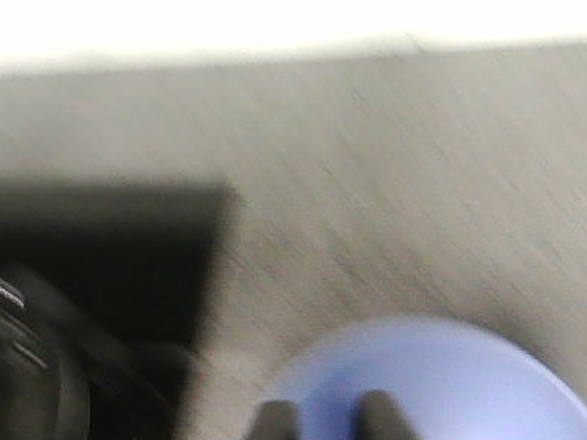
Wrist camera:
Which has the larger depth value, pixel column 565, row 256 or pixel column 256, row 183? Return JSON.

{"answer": "pixel column 256, row 183"}

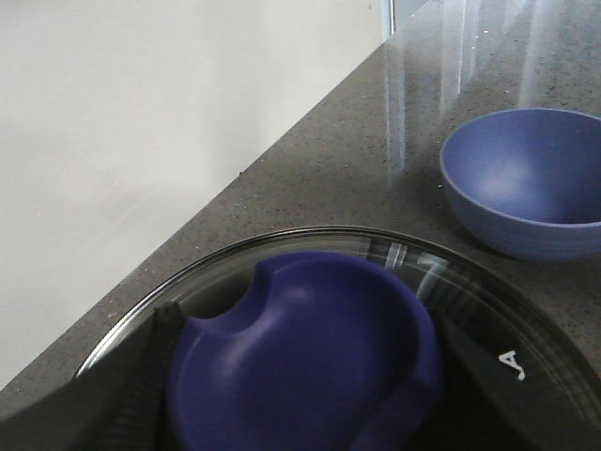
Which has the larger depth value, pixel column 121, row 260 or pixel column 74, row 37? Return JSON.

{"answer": "pixel column 121, row 260"}

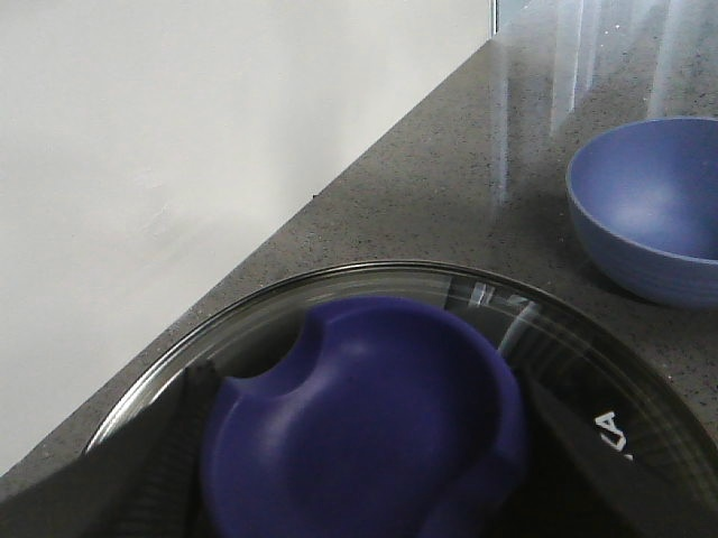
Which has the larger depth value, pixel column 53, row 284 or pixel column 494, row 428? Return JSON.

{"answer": "pixel column 53, row 284"}

